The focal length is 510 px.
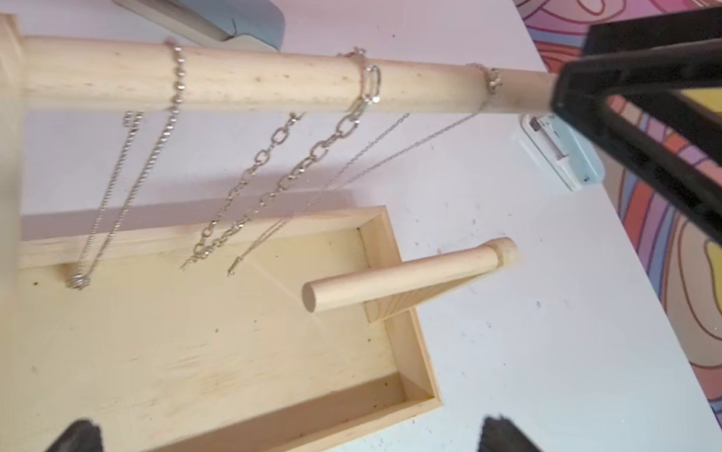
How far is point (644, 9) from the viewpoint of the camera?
706 millimetres

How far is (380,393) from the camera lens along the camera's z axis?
0.427 m

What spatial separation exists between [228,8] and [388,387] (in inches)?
12.54

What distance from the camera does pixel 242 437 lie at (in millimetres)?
356

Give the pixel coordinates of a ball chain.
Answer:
(176, 81)

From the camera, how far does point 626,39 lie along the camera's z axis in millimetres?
199

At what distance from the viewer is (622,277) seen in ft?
2.191

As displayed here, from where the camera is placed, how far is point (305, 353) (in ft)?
1.316

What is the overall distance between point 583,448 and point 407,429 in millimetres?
200

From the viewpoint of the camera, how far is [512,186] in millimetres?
613

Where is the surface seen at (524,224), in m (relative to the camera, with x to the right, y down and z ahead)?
(0.175, -0.006, 0.603)

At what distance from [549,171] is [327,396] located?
0.408 m

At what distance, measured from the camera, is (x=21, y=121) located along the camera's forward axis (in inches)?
4.58

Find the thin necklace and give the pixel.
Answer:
(492, 78)

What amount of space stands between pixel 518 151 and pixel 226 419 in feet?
1.480

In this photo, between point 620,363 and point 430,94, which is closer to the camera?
point 430,94

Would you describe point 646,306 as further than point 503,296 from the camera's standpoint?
Yes

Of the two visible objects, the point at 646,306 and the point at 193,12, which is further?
the point at 646,306

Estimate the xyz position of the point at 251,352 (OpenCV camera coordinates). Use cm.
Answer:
(-8.2, 8.4, 37.7)

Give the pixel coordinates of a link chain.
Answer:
(370, 89)
